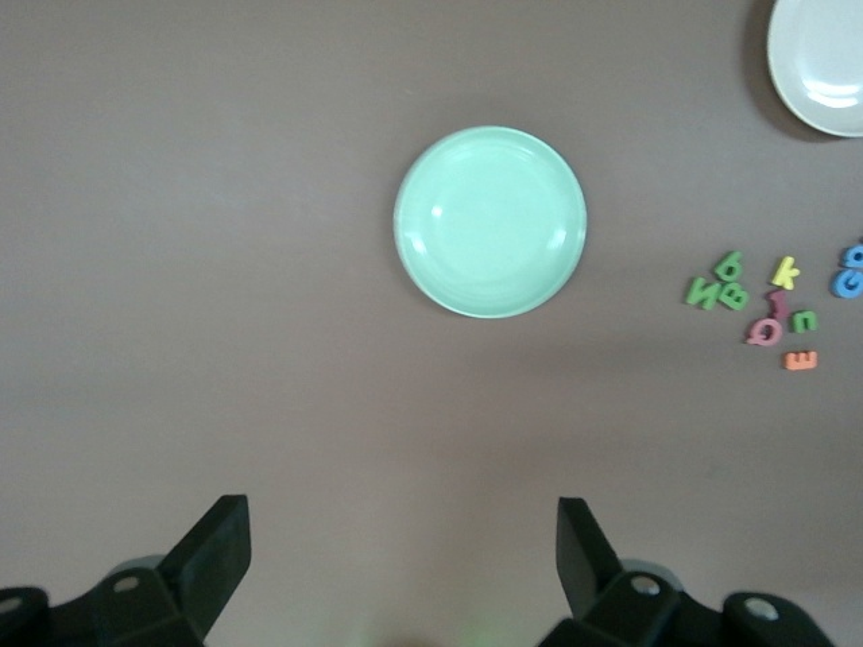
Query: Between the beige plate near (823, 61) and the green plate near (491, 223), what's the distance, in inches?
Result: Measured in 3D, the distance from the beige plate near (823, 61) to the green plate near (491, 223) is 15.0 in.
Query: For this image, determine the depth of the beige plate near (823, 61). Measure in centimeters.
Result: Measured from the camera, the beige plate near (823, 61) is 54.0 cm away.
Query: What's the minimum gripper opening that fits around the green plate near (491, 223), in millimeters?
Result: From the image, the width of the green plate near (491, 223) is estimated at 204 mm.
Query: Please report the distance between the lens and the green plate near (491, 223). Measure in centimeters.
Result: The green plate near (491, 223) appears at a camera distance of 57.6 cm.
